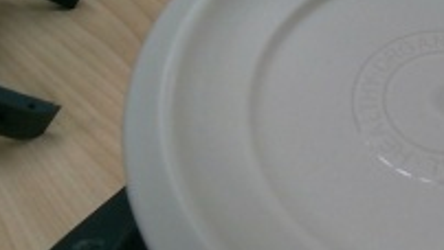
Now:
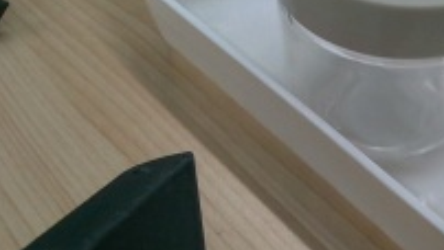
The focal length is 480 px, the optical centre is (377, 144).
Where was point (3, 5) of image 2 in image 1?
[55, 109]
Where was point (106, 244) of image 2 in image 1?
on the gripper
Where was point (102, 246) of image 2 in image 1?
on the gripper
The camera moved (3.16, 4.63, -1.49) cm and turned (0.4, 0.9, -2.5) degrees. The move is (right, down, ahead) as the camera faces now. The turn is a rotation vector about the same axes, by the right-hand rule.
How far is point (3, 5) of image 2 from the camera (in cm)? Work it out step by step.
Match in image 1: (55, 109)
Lens distortion: too large to triangulate
Depth ≈ 22.6 cm
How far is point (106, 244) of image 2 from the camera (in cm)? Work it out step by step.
Match in image 1: it moves with the camera, so can't triangulate
Depth ≈ 6.3 cm
